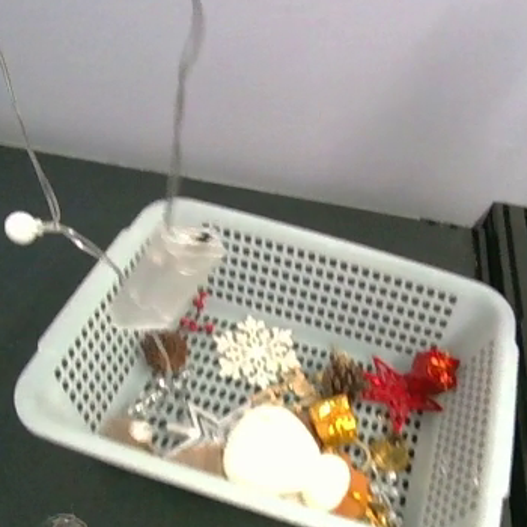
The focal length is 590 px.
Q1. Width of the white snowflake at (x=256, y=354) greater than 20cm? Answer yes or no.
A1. No.

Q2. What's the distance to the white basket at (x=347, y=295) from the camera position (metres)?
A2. 0.566m.

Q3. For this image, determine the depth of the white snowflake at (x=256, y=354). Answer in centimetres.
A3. 57.3cm.

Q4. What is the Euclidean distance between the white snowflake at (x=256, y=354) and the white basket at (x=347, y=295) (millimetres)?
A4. 103mm.

